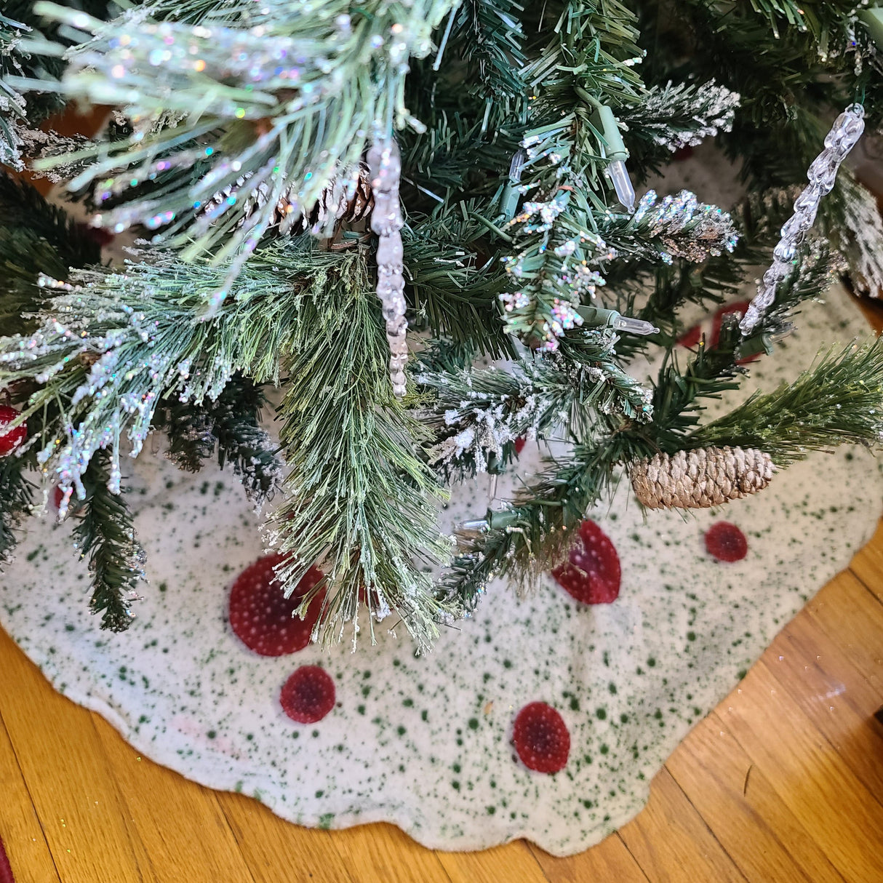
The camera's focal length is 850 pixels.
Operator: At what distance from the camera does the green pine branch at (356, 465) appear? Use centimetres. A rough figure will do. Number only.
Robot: 43
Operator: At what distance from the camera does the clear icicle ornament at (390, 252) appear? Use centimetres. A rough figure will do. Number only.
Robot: 38
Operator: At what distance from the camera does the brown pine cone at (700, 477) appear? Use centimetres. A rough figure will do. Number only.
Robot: 49
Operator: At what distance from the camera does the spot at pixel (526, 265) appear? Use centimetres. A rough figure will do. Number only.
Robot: 38
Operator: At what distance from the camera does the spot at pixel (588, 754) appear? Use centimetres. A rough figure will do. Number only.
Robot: 74
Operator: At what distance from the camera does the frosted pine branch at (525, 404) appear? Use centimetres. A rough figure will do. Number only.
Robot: 51
